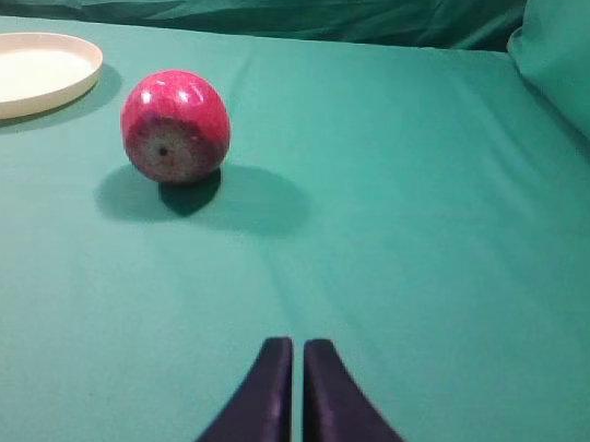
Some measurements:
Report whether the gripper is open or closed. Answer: The gripper is nearly closed, with only a narrow gap between its two fingers.
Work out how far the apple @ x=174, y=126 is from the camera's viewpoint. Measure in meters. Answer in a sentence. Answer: Looking through the camera, the apple @ x=174, y=126 is about 0.362 metres away.
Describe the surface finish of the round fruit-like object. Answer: Its surface is smooth and shiny, with bright highlights on top.
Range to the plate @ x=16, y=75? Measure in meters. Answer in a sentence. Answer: The distance between the lens and the plate @ x=16, y=75 is 0.553 metres.
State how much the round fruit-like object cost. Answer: I can't tell its cost from the photo.
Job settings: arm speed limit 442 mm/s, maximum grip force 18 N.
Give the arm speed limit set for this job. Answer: The arm speed limit is 442 mm/s.
